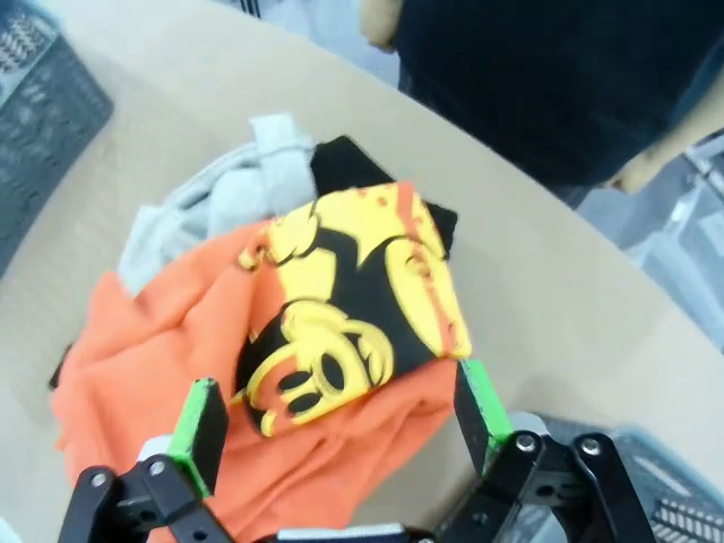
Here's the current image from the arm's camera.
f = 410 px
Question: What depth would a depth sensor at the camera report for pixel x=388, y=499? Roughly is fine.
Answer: roughly 0.29m

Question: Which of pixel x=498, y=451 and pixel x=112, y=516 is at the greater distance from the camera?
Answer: pixel x=498, y=451

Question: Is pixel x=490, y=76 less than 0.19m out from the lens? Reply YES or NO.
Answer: NO

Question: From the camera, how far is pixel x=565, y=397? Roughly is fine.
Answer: roughly 0.30m

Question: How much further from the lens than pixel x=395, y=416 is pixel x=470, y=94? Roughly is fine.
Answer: roughly 0.19m

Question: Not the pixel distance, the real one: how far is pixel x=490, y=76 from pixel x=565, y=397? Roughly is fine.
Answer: roughly 0.31m

